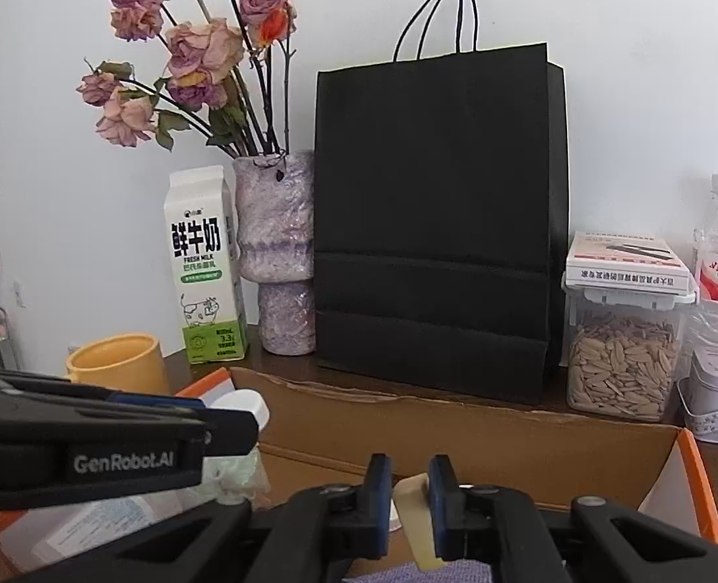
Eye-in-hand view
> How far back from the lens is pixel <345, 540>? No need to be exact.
~84 mm.
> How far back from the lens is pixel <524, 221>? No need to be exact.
~405 mm.
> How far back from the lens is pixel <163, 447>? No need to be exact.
~116 mm.
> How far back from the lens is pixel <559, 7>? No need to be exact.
~439 mm.
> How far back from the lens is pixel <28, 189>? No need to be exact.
~1186 mm.
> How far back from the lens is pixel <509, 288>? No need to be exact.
~426 mm.
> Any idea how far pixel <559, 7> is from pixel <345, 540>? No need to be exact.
~550 mm.
